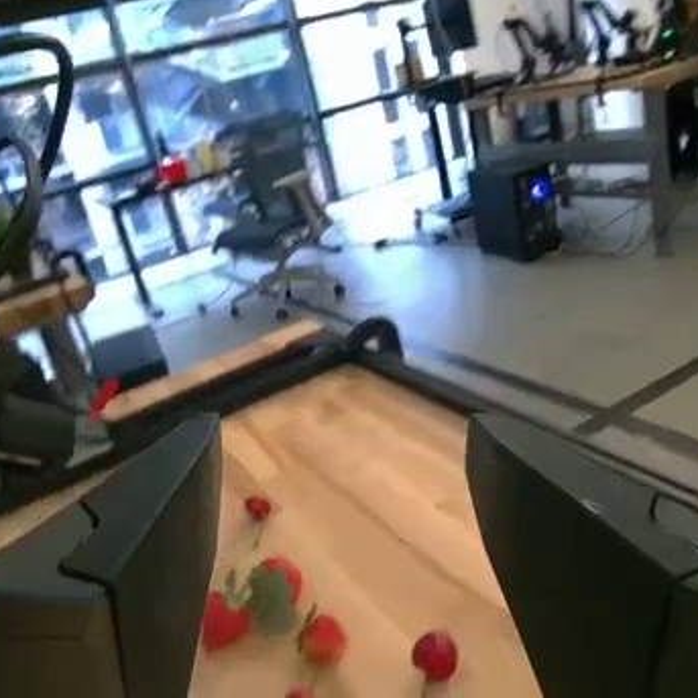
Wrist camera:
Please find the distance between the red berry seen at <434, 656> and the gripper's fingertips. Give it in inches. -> 11.6 in
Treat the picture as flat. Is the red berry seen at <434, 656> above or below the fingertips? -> below
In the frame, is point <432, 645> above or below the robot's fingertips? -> below
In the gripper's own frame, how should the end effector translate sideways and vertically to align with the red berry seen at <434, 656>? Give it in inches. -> right 2.4 in and down 9.1 in
